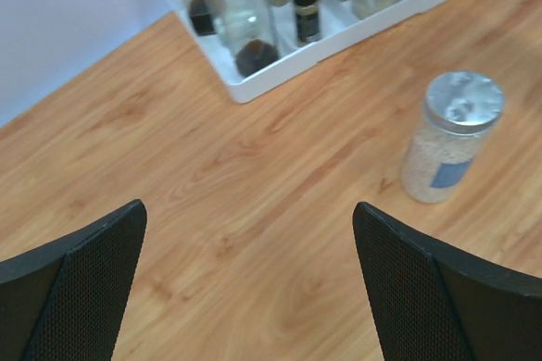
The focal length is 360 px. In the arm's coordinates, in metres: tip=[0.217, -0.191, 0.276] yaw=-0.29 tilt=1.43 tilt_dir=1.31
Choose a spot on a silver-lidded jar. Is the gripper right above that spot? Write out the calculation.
Silver-lidded jar: at (462, 102)
Going straight down, the gripper lands at: (307, 316)
Error right in the image ≈ 0.147 m
Error up in the image ≈ 0.130 m
Image right, in the arm's axes = (cos(yaw), sin(yaw)) = (cos(-0.29), sin(-0.29)) = (0.958, -0.286)
Image up, in the arm's axes = (-sin(yaw), cos(yaw)) = (0.286, 0.958)
Move = error right * image right + error up * image up = 0.147 * (0.958, -0.286) + 0.130 * (0.286, 0.958) = (0.178, 0.082) m
New position = tip + move = (0.217, -0.191) + (0.178, 0.082) = (0.395, -0.109) m
Distance to move = sqrt(0.178^2 + 0.082^2) = 0.196 m
Lined up (within 0.02 m)? 0.196 >= 0.02, so no
